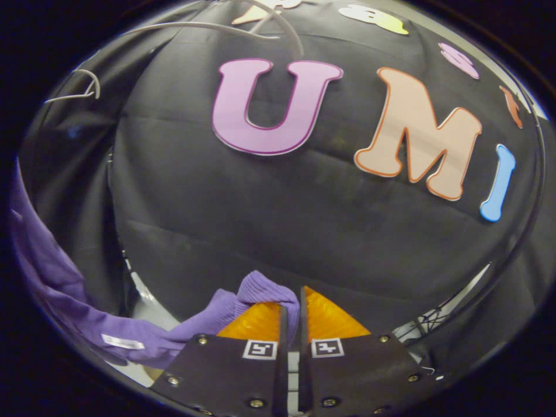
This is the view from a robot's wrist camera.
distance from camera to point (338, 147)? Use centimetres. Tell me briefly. Point (338, 147) is at a depth of 36.6 centimetres.
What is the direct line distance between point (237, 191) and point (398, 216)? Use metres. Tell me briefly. distance from point (237, 191) to point (398, 216) is roughly 0.393 metres
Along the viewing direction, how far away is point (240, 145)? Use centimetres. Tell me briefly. Looking through the camera, point (240, 145) is about 39.6 centimetres away.
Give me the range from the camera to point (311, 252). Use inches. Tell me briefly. Looking through the camera, point (311, 252) is about 17.5 inches away.
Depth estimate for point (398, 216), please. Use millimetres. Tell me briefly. The distance between the lens and point (398, 216) is 388 millimetres.
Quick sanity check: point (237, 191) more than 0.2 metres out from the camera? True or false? true
